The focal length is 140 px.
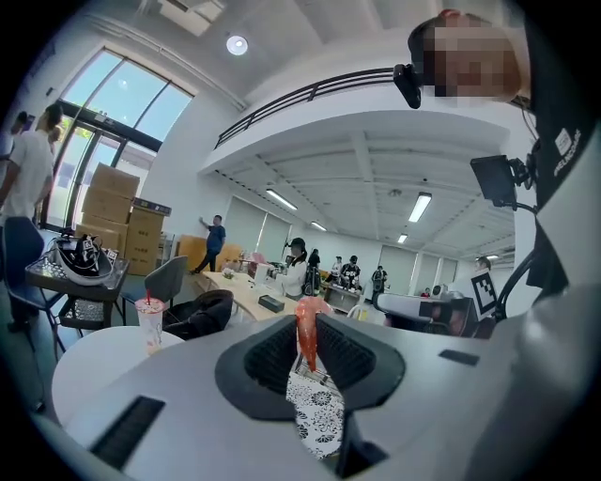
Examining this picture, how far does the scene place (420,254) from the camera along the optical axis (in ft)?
12.830

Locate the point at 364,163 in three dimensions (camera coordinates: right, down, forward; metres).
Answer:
(0.817, -1.043, 1.638)

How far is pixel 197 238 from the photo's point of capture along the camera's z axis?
3.258 metres

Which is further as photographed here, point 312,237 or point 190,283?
point 312,237

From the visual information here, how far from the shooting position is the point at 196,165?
2.927 m

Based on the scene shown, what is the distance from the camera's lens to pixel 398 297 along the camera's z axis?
0.513 ft

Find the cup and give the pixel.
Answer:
(151,321)

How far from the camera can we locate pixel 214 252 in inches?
126.62

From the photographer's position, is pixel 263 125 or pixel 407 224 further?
pixel 407 224

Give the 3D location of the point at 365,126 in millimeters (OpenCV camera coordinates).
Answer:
(576, -1069, 1016)

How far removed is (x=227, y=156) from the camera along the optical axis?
2.102 meters

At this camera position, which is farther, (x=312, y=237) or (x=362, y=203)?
(x=312, y=237)

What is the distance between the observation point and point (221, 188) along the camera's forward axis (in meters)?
3.666

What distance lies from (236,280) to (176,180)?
10.143ft

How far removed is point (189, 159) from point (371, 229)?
5.559 m

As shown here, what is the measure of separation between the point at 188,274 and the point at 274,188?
9.805 ft

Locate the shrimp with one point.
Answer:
(307, 337)

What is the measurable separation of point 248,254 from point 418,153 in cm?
426.7

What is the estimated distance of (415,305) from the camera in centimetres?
13.7
